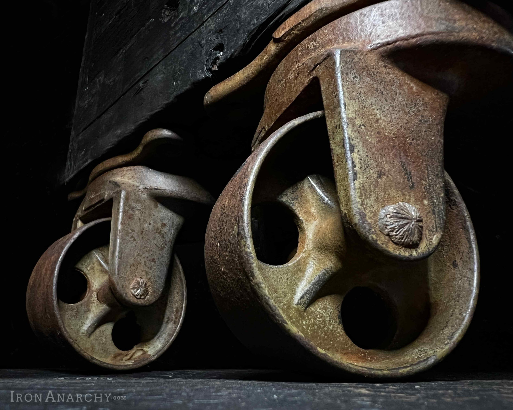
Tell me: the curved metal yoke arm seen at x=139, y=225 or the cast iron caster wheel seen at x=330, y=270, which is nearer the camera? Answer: the cast iron caster wheel
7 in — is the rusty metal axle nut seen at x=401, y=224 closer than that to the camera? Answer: nope
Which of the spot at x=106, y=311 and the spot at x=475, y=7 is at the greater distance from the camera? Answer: the spot at x=106, y=311
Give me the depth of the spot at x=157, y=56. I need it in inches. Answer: 22.0 in
